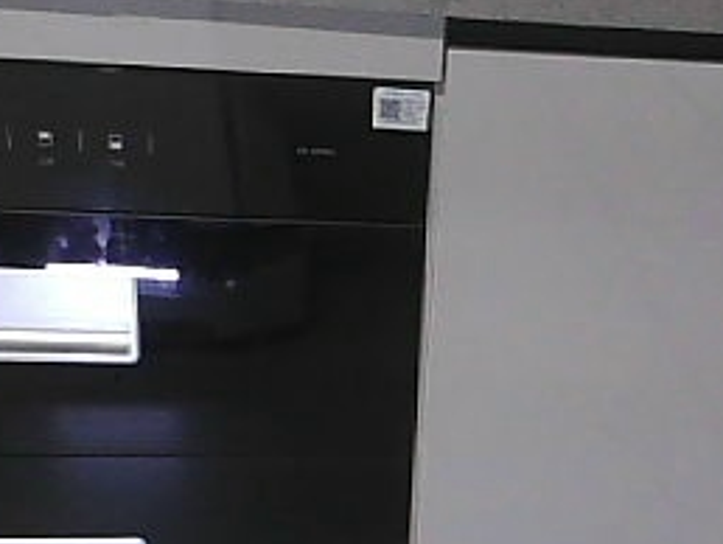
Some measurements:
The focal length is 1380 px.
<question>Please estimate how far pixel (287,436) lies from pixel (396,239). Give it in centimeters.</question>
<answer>Straight line: 19.0 centimeters.</answer>
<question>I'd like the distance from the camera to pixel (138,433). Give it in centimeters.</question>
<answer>Close to 112.4 centimeters.</answer>
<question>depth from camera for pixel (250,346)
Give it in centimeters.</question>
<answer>It's 109.3 centimeters away.</answer>
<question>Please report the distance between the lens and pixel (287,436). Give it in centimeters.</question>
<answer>Somewhere near 112.6 centimeters.</answer>
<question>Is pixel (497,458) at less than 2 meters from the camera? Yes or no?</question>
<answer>Yes.</answer>
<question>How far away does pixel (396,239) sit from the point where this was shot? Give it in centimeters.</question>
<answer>Estimated at 105.7 centimeters.</answer>
